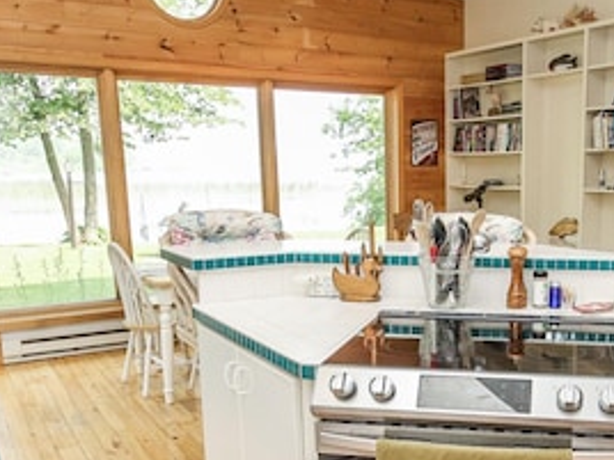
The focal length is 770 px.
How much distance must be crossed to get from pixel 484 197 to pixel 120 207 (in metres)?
2.95

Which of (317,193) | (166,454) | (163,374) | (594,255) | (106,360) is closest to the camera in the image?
(594,255)

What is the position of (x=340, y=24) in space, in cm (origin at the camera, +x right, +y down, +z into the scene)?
(31, -165, 656)

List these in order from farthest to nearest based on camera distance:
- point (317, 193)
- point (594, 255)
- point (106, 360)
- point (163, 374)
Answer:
1. point (317, 193)
2. point (106, 360)
3. point (163, 374)
4. point (594, 255)

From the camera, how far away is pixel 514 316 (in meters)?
2.16

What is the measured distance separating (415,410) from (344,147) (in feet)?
17.6

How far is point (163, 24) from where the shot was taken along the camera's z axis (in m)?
5.94

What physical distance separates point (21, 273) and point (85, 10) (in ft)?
6.05

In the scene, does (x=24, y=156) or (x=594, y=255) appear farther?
(x=24, y=156)

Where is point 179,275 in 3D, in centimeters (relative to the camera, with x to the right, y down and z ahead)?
(-62, 25, 405)

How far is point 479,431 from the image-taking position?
1545mm

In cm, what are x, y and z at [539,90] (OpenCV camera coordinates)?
(183, -109, 596)

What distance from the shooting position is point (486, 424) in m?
1.53

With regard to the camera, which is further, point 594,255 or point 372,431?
point 594,255

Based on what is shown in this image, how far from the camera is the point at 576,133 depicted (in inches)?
225

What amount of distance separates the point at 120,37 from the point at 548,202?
11.0ft

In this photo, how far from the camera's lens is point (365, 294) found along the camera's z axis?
2.49 meters

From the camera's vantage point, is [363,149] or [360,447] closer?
[360,447]

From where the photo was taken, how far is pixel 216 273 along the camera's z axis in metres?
2.60

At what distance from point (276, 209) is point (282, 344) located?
14.8ft

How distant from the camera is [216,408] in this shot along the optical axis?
8.00 ft

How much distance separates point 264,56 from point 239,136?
0.64 metres

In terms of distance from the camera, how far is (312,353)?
6.04ft
